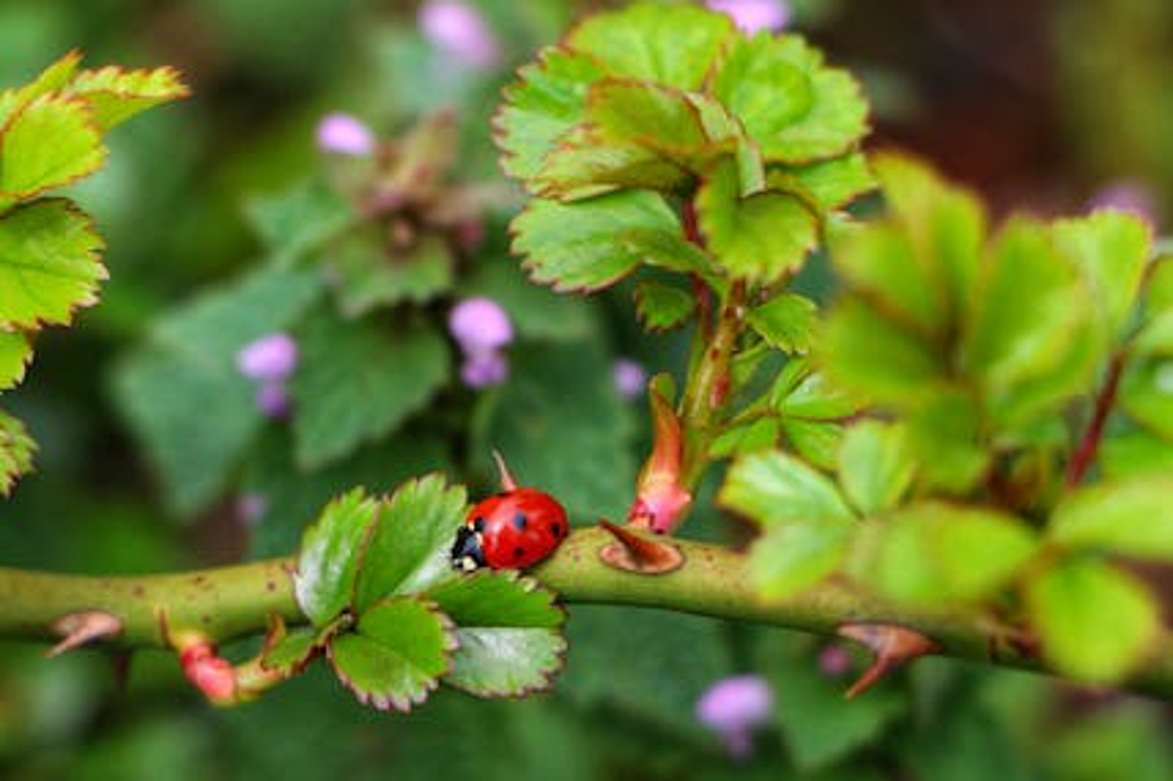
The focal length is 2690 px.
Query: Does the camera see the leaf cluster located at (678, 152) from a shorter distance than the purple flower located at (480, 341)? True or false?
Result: True
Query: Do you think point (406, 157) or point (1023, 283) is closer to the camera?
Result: Point (1023, 283)
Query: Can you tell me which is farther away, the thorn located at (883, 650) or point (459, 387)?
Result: Point (459, 387)
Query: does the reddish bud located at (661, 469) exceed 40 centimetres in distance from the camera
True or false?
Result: False
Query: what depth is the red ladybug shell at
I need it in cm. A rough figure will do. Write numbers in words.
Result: Fourteen centimetres
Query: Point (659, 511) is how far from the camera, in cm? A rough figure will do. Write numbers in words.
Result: Fourteen centimetres
